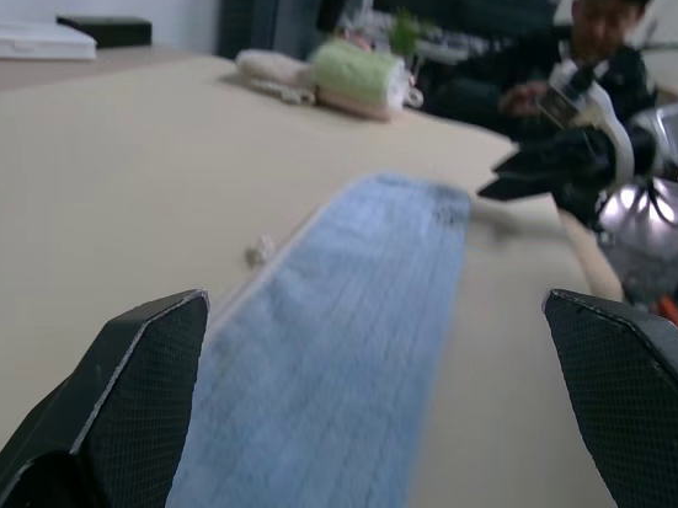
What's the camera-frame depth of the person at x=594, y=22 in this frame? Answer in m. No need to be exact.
About 1.02 meters
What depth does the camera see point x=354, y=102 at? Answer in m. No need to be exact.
About 0.71 meters
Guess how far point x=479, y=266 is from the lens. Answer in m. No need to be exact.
About 0.38 meters
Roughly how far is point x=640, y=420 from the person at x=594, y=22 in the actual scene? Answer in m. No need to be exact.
About 1.18 meters
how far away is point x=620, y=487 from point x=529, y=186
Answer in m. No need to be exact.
About 0.42 meters
